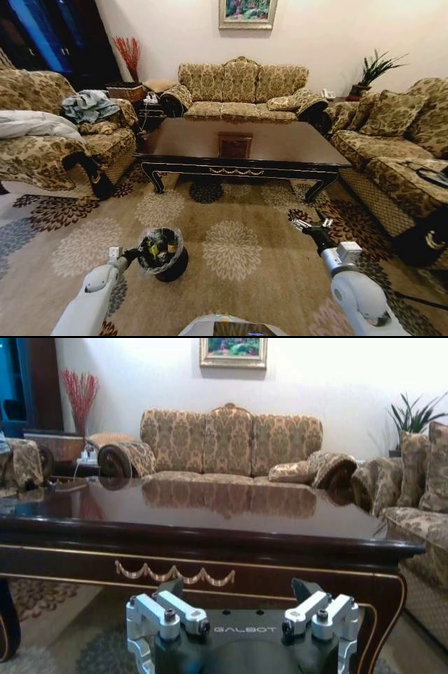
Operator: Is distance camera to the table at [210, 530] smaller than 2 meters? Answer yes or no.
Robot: yes
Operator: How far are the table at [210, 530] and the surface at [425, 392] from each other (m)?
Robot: 3.08 meters
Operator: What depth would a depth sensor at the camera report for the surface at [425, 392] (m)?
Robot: 2.56 meters
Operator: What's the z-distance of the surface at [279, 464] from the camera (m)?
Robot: 2.42 meters
